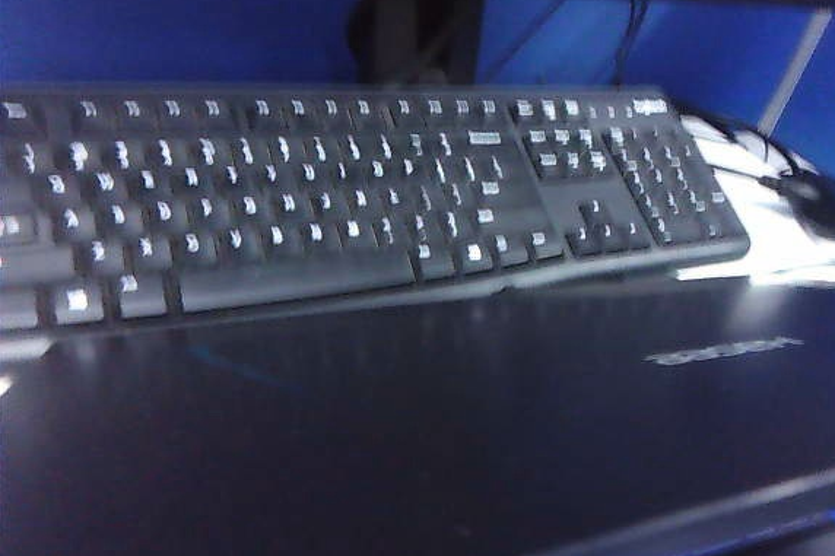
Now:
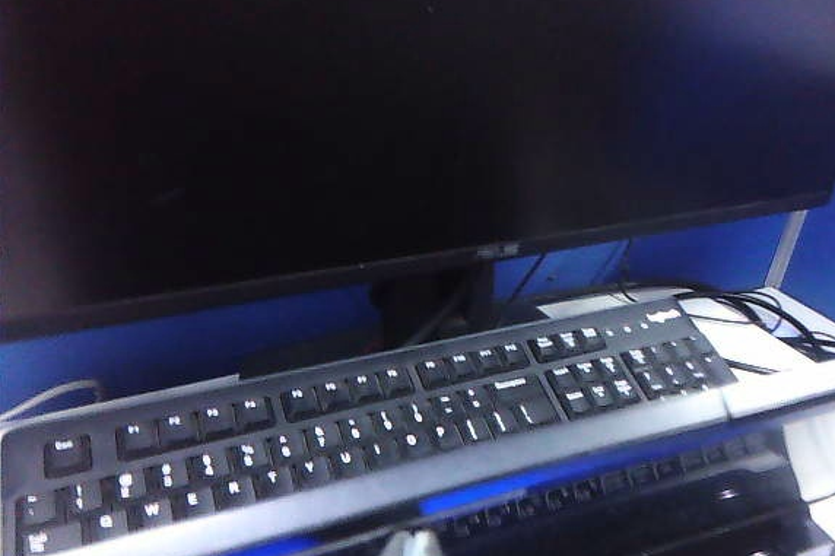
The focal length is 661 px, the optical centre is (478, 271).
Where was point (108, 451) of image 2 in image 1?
[62, 126]
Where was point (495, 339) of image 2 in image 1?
[474, 92]
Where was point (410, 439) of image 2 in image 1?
[378, 172]
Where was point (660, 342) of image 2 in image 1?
[643, 131]
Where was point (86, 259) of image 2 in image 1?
out of view
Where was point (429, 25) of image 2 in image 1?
out of view
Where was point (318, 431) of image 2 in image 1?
[284, 147]
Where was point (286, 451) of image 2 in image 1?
[250, 160]
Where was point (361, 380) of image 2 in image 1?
[331, 108]
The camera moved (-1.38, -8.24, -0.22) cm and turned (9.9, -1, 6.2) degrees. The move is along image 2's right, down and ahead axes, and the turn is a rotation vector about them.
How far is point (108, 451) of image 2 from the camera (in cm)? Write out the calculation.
Same point in image 1: (62, 126)
Lens distortion: small
Without the rotation = (62, 126) rotated by (-9.9, 1, -6.2) degrees = (78, 287)
Shift in y = 287 - 451 = -164 px
Pixels from centre = 287 - 271 = 16 px
Depth = (focal length * move down - pixels from centre * move ahead) / shift = (661 * (-8.24) - 16 * (-0.22)) / (-164) = (-5446.64 - (-3.52)) / (-164) = -5443.12 / (-164) = 33.2 cm
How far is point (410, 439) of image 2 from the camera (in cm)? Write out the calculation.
Same point in image 1: (378, 172)
Lens distortion: small
Without the rotation = (378, 172) rotated by (-9.9, 1, -6.2) degrees = (387, 297)
Shift in y = 297 - 439 = -142 px
Pixels from centre = 297 - 271 = 26 px
Depth = (focal length * move down - pixels from centre * move ahead) / shift = (661 * (-8.24) - 26 * (-0.22)) / (-142) = (-5446.64 - (-5.72)) / (-142) = -5440.92 / (-142) = 38.3 cm
